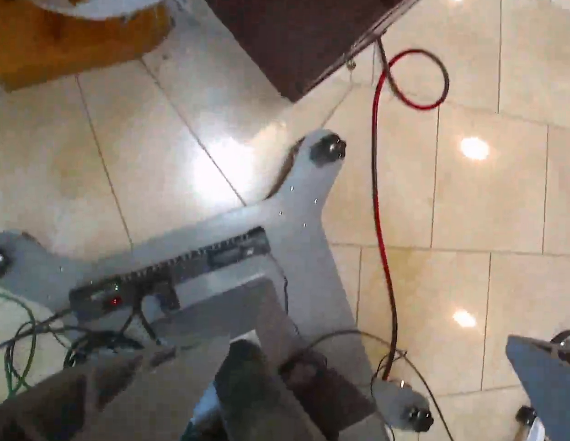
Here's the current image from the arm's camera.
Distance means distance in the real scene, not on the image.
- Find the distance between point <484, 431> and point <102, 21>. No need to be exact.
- About 1.39 m apart.
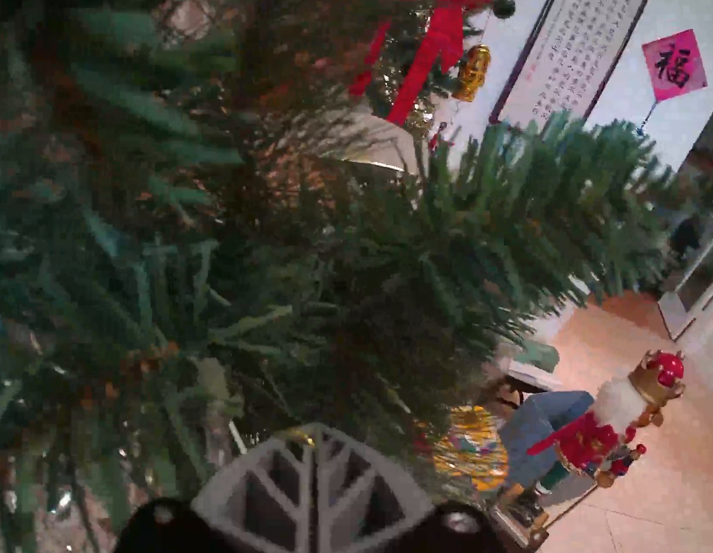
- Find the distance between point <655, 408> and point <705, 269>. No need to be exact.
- About 3.93 m apart.
